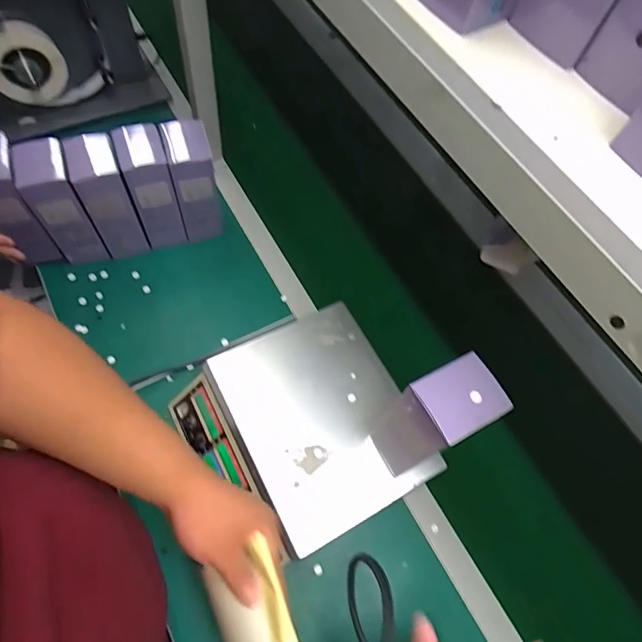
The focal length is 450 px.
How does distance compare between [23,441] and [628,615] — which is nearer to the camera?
[23,441]

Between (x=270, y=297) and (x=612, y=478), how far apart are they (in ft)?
1.992

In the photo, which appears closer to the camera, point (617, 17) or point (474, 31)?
point (617, 17)

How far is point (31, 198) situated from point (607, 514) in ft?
3.106

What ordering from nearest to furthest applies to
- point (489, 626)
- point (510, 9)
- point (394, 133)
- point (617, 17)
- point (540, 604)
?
point (617, 17), point (510, 9), point (489, 626), point (540, 604), point (394, 133)

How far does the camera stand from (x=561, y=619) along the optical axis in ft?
2.073

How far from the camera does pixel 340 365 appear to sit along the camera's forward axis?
0.639m

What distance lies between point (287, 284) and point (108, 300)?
1.336 feet

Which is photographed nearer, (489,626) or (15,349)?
(15,349)

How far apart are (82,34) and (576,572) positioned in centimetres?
119.4

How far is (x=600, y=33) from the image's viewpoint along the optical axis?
11.91 inches

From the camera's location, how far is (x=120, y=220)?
2.275ft

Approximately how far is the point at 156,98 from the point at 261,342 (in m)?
0.629

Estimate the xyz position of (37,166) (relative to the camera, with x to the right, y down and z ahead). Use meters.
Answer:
(-0.396, -0.215, 0.629)

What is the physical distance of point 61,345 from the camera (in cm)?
40.2

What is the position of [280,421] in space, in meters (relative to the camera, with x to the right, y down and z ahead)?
(-0.053, 0.133, 0.598)

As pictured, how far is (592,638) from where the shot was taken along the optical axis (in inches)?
23.90

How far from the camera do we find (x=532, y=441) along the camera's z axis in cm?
75.2

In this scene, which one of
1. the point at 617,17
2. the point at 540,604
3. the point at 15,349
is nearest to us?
the point at 617,17

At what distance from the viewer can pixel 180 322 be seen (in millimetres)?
760

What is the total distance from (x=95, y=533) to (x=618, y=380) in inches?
29.58

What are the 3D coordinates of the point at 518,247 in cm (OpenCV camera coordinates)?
(36.5, -13.7, 83.4)

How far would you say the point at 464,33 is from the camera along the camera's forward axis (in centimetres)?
33.8
